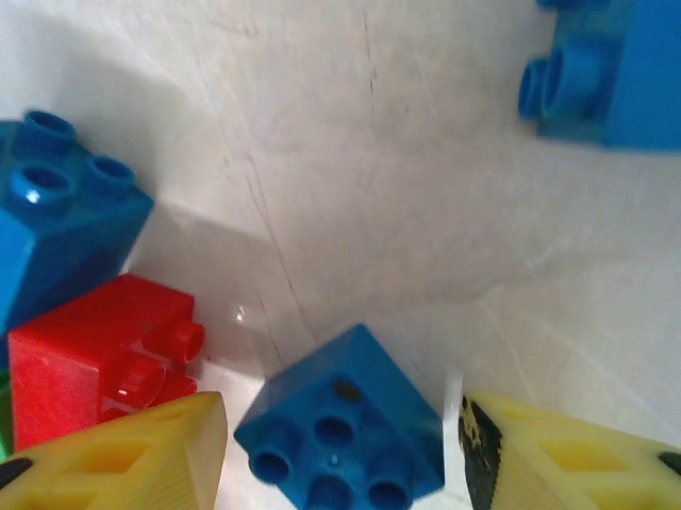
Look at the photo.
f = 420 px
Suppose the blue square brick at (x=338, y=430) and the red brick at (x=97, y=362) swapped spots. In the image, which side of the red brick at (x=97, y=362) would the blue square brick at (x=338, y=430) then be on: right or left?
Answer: left
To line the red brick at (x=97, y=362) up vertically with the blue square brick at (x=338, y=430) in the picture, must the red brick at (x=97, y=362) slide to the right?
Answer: yes
